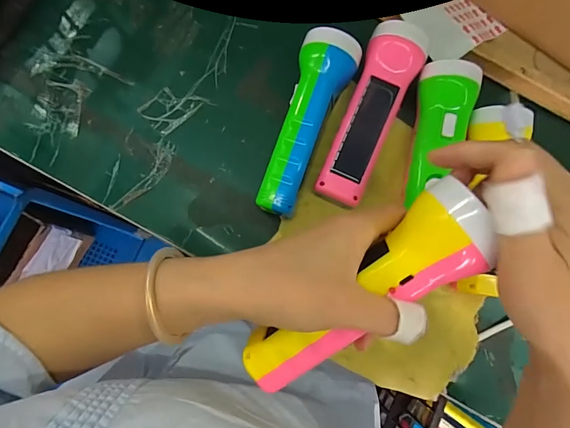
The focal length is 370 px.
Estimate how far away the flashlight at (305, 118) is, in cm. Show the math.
Edges: (339, 29), (277, 214)
True size ≈ 17.2 cm
Size in pixels = sqrt((339 - 277)^2 + (214 - 29)^2) = 195 px
Depth = focal length * true size / size in pixels = 370 * 17.2 / 195 = 32.6 cm
